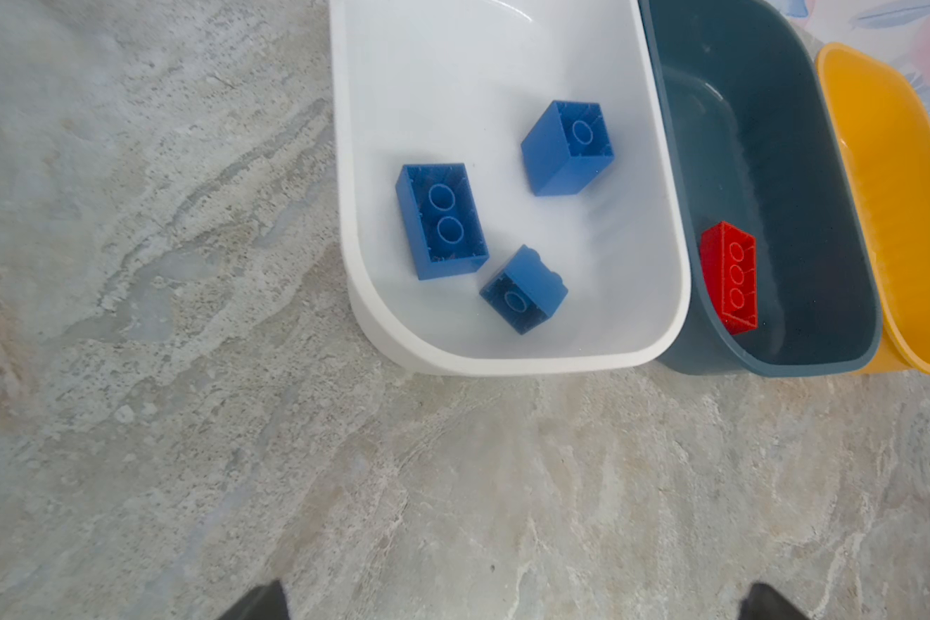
Looking down from my wrist, is the red lego seen at (727,244) off to my left? Return JSON. Answer: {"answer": false}
Please check if the fingers are aligned to the blue brick seen at (525,290) within 2 cm. Return JSON. Answer: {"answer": true}
Is my end effector aligned on the blue lego seen at (567,147) inside 5.1 cm? Return JSON. Answer: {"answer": false}
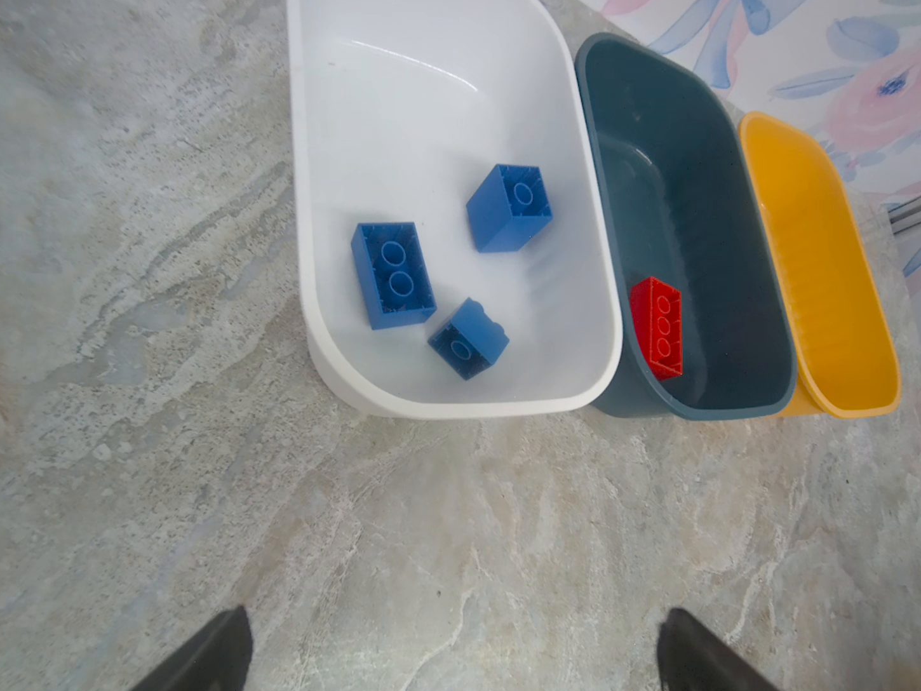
Looking down from my wrist, is the blue brick seen at (469,342) off to my left? Return JSON. Answer: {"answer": false}
Please check if the fingers are aligned to the blue lego seen at (507,207) within 3.8 cm. Return JSON. Answer: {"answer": false}
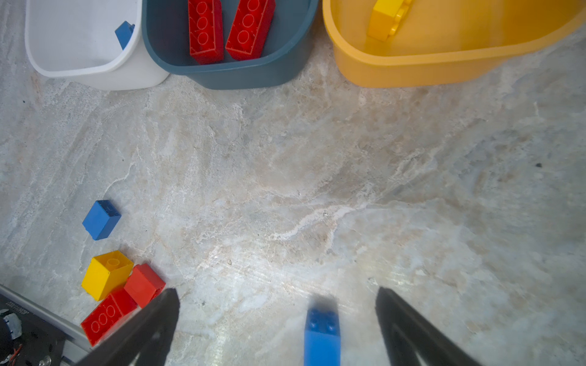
Looking down from my wrist, is the white container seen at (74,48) off to my left? Return JSON. Answer: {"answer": true}
